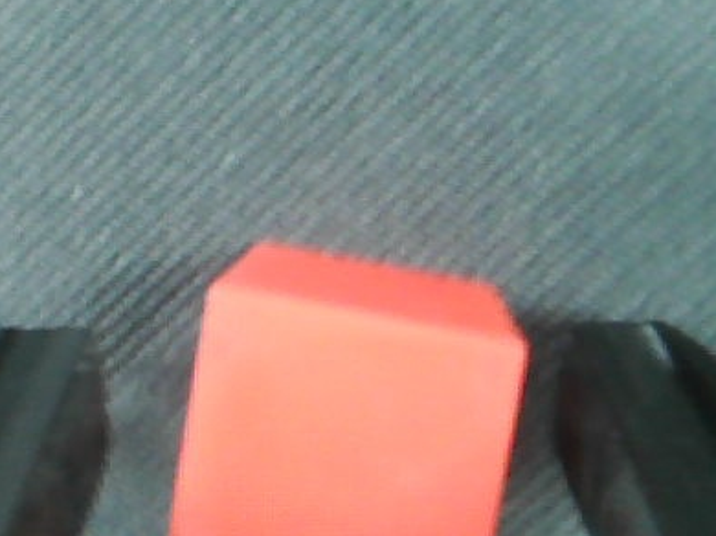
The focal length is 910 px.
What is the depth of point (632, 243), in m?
0.110
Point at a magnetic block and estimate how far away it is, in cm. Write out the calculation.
Location: (358, 388)
Opposite edges: (189, 412), (505, 470)
Size in the image = √((505 - 189)² + (470 - 412)²) = 321 px
Actual size ≈ 3.1 cm
Distance = focal length · actual size / size in the image = 910 · 3.1 / 321 = 8.8 cm
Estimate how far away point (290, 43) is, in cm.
11.2
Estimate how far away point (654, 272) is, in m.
0.110
